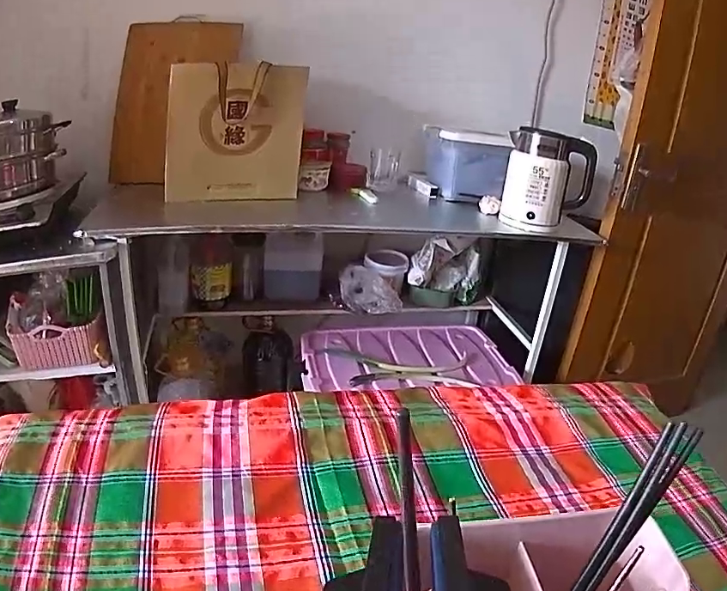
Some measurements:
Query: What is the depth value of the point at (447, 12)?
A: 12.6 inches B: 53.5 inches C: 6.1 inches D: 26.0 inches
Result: B: 53.5 inches
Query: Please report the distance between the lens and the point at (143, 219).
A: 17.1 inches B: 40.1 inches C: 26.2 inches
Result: B: 40.1 inches
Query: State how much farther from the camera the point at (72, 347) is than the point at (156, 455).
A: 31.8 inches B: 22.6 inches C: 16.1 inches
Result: B: 22.6 inches
